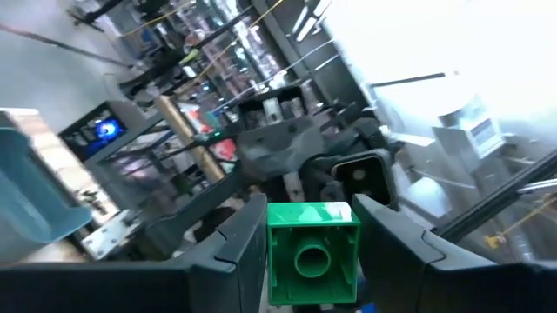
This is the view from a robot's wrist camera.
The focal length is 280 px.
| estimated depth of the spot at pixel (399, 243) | 6 cm |
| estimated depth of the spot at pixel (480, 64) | 259 cm |
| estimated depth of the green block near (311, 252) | 10 cm |
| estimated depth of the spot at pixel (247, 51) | 405 cm |
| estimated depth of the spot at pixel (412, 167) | 432 cm |
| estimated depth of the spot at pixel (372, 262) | 8 cm |
